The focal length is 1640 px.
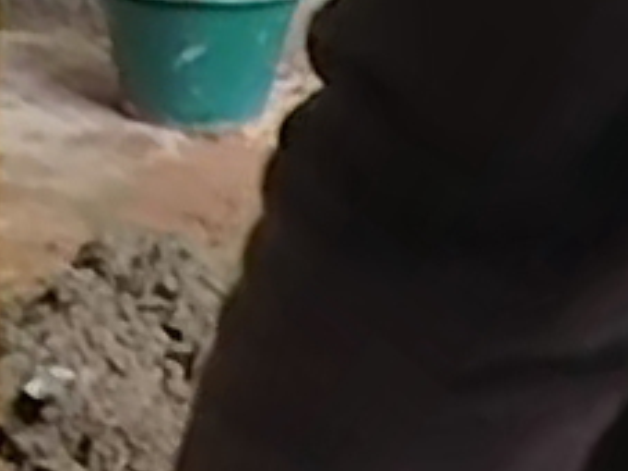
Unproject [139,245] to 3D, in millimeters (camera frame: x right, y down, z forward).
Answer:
(-123, 7, 1162)

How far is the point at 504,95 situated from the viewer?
0.352 metres

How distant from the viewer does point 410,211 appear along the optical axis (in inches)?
14.34

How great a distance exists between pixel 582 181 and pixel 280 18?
1.517 metres

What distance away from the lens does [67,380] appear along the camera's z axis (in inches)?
40.74

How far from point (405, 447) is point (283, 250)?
5.3 centimetres

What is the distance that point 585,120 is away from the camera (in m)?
0.349

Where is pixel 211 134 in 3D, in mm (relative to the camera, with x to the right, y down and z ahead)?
(-114, -113, 1828)

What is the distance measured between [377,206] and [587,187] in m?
0.047

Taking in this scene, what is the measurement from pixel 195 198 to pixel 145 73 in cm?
17.0

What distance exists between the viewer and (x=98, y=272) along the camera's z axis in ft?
3.744

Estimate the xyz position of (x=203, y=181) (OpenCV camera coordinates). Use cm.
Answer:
(-11.7, -5.7, 174.3)

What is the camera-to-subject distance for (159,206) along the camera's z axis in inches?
66.70

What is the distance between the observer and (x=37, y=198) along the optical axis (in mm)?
1604

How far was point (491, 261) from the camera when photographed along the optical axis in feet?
1.185

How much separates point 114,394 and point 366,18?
0.695 m

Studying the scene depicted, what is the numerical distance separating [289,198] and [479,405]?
0.212 feet

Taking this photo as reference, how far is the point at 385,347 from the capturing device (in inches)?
14.38
